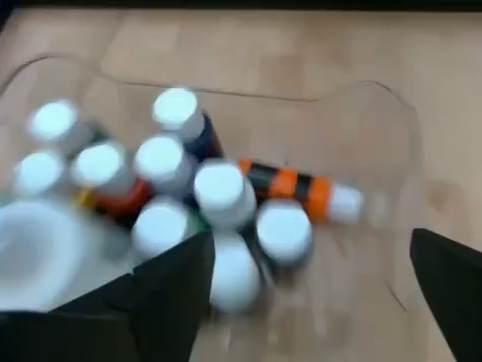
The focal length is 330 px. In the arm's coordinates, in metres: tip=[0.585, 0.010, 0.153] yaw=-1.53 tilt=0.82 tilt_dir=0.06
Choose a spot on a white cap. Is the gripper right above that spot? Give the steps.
White cap: at (176, 112)
Going straight down, the gripper lands at: (300, 300)
Offset right in the picture ≈ -0.072 m
Offset up in the picture ≈ 0.092 m
Picture right, in the arm's axes = (cos(yaw), sin(yaw)) = (cos(-1.53), sin(-1.53)) = (0.041, -0.999)
Picture up, in the arm's axes = (-sin(yaw), cos(yaw)) = (0.999, 0.041)
Move = offset right × picture right + offset up × picture up = -0.072 × (0.041, -0.999) + 0.092 × (0.999, 0.041) = (0.089, 0.076) m
Target = tip + move = (0.585, 0.010) + (0.089, 0.076) = (0.674, 0.086) m
Distance to move = √(0.089² + 0.076²) = 0.117 m
Lined up (within 0.02 m)? 0.117 ≥ 0.02, so no
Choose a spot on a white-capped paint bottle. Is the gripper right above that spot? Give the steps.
White-capped paint bottle: at (223, 190)
Going straight down, the gripper lands at: (300, 300)
Offset right in the picture ≈ -0.039 m
Offset up in the picture ≈ 0.039 m
Picture right, in the arm's axes = (cos(yaw), sin(yaw)) = (cos(-1.53), sin(-1.53)) = (0.041, -0.999)
Picture up, in the arm's axes = (-sin(yaw), cos(yaw)) = (0.999, 0.041)
Move = offset right × picture right + offset up × picture up = -0.039 × (0.041, -0.999) + 0.039 × (0.999, 0.041) = (0.037, 0.041) m
Target = tip + move = (0.585, 0.010) + (0.037, 0.041) = (0.622, 0.051) m
Distance to move = √(0.037² + 0.041²) = 0.055 m
Lined up (within 0.02 m)? 0.055 ≥ 0.02, so no
